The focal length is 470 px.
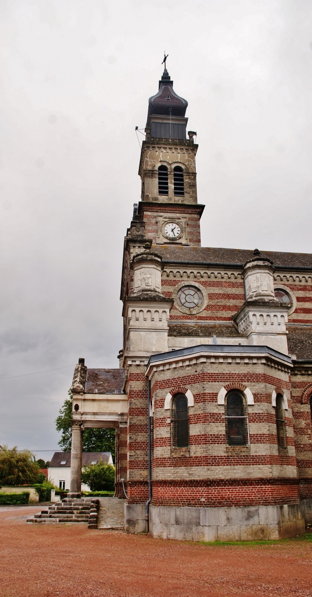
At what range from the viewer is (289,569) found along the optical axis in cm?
1016

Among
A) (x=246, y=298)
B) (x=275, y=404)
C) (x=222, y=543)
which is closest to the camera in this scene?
(x=222, y=543)

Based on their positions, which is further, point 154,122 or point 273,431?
point 154,122

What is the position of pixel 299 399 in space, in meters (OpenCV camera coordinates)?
(6.02, 4.23, 19.58)

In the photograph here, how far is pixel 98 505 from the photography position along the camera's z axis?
22547 mm

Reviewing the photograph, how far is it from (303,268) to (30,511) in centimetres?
2260

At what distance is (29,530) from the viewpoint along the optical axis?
59.6 feet

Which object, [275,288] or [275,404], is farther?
[275,288]

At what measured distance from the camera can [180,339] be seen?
21.9 metres

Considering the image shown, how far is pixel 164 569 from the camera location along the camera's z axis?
10.3 meters

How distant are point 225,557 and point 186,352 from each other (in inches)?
265

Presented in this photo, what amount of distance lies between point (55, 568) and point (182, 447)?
6395 millimetres

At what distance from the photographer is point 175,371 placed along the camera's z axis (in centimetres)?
1669

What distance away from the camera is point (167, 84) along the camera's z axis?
4631cm

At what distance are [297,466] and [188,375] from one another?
6.38m

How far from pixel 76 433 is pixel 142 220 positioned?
65.1 ft

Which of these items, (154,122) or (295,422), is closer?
(295,422)

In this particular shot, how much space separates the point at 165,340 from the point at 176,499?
23.2ft

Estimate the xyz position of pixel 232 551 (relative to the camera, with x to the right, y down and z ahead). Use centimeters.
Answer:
(207, 681, 1258)

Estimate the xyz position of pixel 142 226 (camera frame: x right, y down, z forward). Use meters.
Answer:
(-0.84, -4.62, 30.02)

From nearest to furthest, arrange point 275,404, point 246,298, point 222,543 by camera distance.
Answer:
point 222,543 → point 275,404 → point 246,298

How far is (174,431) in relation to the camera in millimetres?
16172

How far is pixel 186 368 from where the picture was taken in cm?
1633
